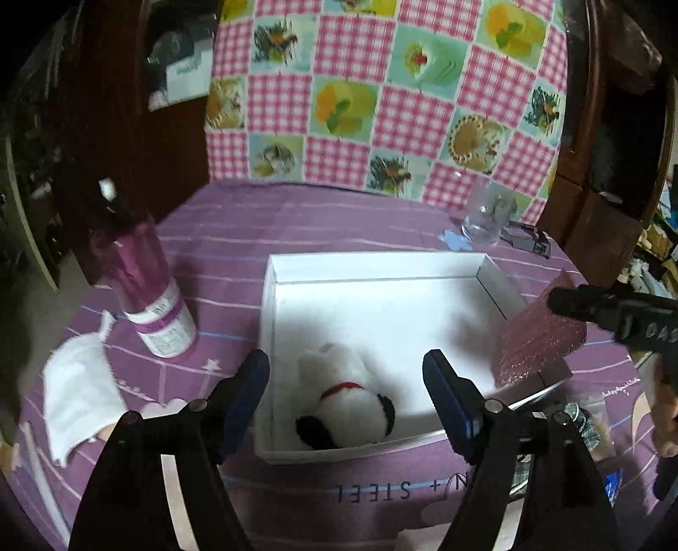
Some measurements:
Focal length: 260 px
Q1. Give me the depth of point (440, 218). In centimetres, please. Return JSON.
A1. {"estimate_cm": 45.5}

Q2. How far is point (382, 491) to point (188, 375) in centimetres? Return JSON.
A2. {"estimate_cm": 18.6}

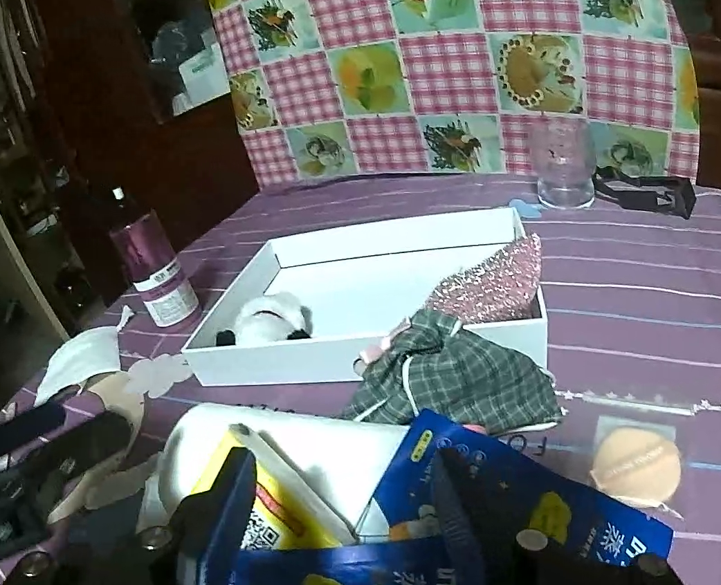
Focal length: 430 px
Q3. Give me the depth of point (89, 206). In centimetres, please. Return JSON.
A3. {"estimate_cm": 120.8}

Q4. How far is point (443, 335) to point (403, 265) in centimetres? Return JSON.
A4. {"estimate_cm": 21.2}

